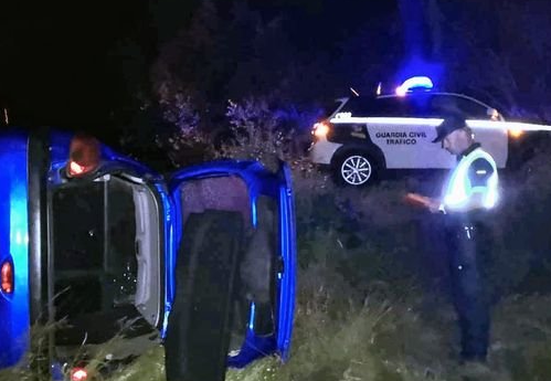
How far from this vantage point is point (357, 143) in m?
11.9

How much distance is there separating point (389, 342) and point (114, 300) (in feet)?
6.15

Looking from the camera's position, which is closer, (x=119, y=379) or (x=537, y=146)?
(x=119, y=379)

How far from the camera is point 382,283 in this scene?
24.1 ft

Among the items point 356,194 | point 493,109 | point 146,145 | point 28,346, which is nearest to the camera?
point 28,346

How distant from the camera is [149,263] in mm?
4995

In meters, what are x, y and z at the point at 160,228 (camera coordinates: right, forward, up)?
(-0.64, 4.90, -0.21)

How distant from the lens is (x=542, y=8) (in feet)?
50.4

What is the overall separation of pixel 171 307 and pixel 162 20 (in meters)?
16.7

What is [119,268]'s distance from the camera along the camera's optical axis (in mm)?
5320

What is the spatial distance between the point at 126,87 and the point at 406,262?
47.1ft

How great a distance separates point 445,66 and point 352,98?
4.32 m

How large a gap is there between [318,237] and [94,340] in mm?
3637

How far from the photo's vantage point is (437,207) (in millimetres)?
5705

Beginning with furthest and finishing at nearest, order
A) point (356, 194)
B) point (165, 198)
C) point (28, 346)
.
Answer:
point (356, 194) > point (165, 198) > point (28, 346)

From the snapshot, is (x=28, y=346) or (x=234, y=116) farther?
(x=234, y=116)

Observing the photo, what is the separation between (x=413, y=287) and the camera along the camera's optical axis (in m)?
7.31

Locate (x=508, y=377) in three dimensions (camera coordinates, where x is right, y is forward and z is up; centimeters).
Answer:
(144, 560, -116)

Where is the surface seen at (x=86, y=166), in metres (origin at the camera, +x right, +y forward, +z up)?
(-0.84, 3.88, 0.11)

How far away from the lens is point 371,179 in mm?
12135

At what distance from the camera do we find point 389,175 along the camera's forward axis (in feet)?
40.0

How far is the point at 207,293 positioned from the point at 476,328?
2203mm

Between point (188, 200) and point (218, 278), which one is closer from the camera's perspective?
point (218, 278)
